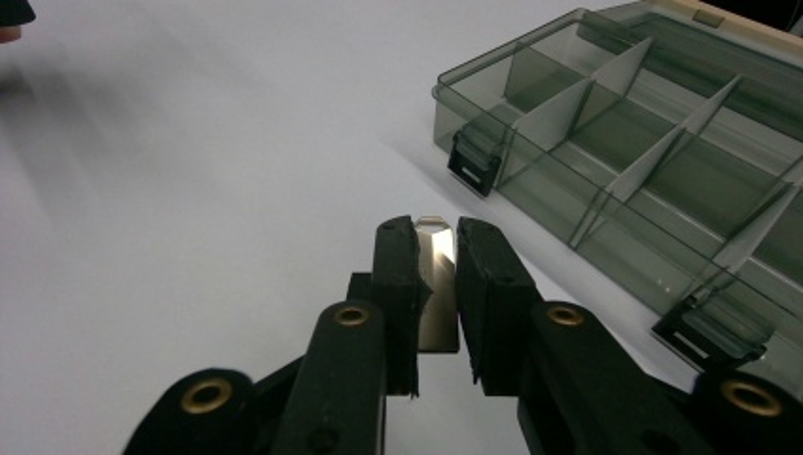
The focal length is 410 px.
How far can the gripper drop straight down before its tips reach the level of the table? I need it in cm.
roughly 6.2 cm

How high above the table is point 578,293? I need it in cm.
roughly 0.0 cm

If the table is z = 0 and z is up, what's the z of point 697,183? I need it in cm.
roughly 2.1 cm

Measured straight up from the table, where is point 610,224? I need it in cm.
roughly 2.9 cm

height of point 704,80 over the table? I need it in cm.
roughly 3.4 cm

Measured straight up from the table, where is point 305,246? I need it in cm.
roughly 0.0 cm

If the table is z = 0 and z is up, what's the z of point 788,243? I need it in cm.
roughly 1.7 cm

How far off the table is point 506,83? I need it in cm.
roughly 1.6 cm

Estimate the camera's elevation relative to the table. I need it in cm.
roughly 15.6 cm

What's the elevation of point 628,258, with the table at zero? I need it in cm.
roughly 1.9 cm

